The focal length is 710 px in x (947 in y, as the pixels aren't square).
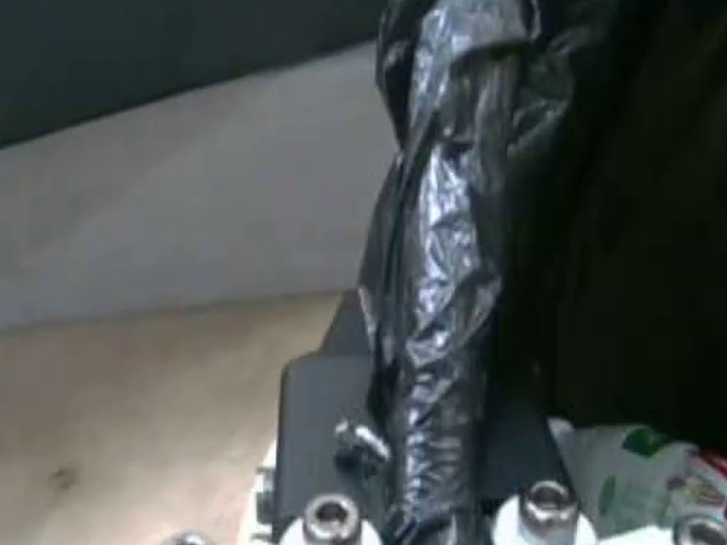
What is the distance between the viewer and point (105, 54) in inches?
16.72

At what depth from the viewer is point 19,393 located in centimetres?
54.3

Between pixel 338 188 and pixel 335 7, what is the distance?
10.4 cm

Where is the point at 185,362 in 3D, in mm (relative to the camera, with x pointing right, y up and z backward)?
(-143, -54, -561)

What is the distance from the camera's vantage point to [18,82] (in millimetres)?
406

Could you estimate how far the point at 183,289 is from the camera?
22.02 inches

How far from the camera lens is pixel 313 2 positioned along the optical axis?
477mm

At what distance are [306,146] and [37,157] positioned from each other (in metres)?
0.18

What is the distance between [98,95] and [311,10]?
144 millimetres

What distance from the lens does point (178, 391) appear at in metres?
0.55

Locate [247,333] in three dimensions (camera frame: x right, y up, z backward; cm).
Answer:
(-9.4, -3.7, -57.0)

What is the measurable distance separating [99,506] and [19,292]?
0.445 feet

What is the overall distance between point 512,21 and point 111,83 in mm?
375

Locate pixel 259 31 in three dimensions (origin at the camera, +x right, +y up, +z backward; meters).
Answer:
(-0.068, 0.117, -0.468)

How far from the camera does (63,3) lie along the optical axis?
0.40 meters

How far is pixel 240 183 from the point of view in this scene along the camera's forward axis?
519 mm

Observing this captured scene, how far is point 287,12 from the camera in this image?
47.2cm
